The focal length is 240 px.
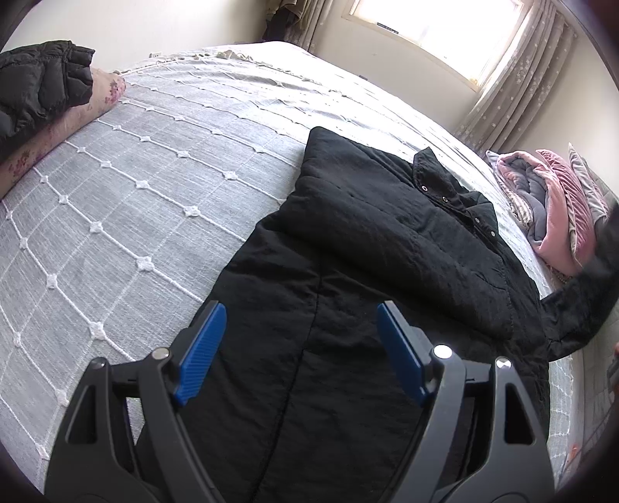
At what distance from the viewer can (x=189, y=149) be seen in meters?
0.252

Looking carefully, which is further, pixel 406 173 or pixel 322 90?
pixel 322 90

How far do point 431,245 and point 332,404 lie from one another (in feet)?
0.614

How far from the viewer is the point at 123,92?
0.270m

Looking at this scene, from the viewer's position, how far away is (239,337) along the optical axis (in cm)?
14.0

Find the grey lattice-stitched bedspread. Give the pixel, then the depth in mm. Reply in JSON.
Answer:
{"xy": [135, 174], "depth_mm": 204}

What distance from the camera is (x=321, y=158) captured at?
0.828ft

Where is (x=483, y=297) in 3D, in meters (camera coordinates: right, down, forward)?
(0.226, 0.066, 0.228)

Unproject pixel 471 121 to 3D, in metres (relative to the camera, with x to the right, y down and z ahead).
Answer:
(1.545, -1.120, 1.540)

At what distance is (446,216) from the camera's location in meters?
0.289

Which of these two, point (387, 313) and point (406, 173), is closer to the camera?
point (387, 313)

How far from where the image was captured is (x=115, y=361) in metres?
0.108

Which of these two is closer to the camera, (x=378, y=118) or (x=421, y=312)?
(x=421, y=312)

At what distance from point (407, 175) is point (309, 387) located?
0.337 meters

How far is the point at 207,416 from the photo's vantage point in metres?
0.103

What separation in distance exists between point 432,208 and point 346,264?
0.180m

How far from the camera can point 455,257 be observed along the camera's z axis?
0.826ft

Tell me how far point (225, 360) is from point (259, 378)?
0.023 meters
